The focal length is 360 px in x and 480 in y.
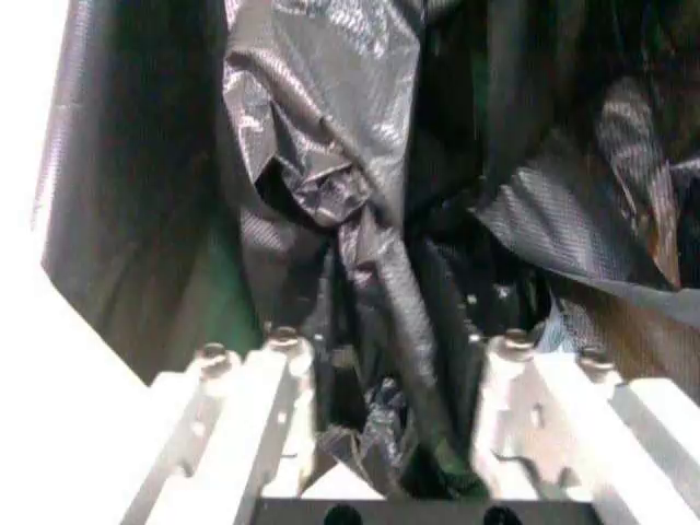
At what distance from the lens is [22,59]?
0.492 feet

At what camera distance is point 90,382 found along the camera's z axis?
225 millimetres

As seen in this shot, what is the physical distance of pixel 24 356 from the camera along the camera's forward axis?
20.5 cm

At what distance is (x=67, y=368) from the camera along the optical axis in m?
0.216

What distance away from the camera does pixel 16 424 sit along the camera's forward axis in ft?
0.728

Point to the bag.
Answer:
[328,142]

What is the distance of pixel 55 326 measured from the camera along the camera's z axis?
0.202 metres

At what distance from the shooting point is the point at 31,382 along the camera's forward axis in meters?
0.212

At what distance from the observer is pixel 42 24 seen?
14.8cm
